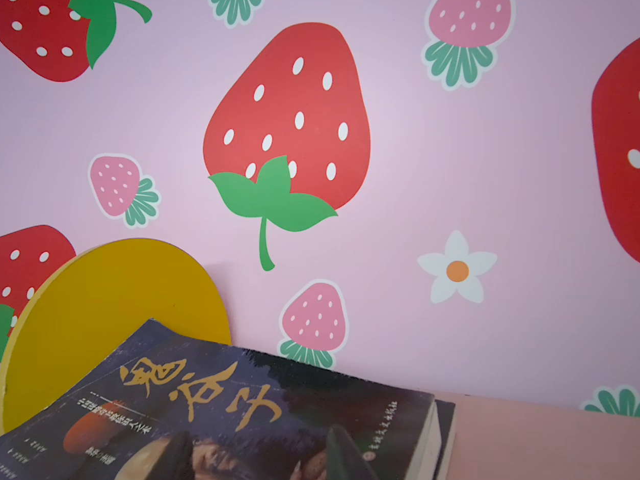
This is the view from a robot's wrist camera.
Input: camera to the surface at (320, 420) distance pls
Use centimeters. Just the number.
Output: 19.4
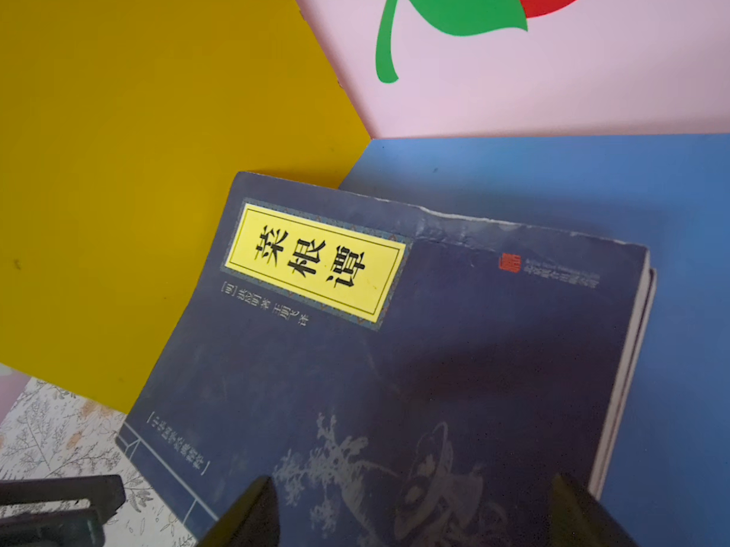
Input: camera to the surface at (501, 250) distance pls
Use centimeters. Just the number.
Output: 12.3
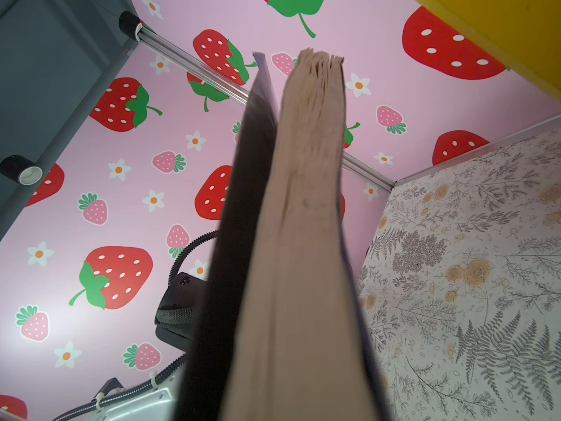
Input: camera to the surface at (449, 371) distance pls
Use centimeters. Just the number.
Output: 33.6
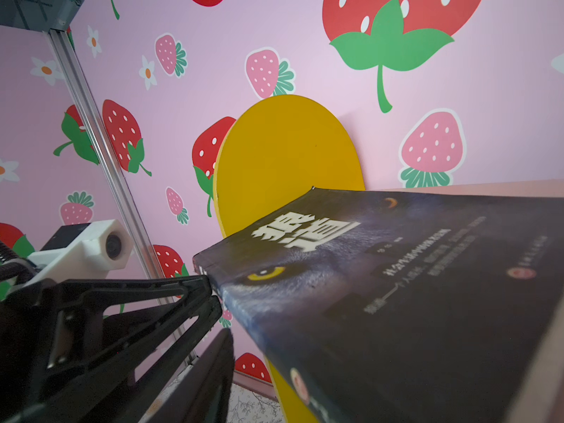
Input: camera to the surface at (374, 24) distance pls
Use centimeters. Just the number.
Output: 27.0
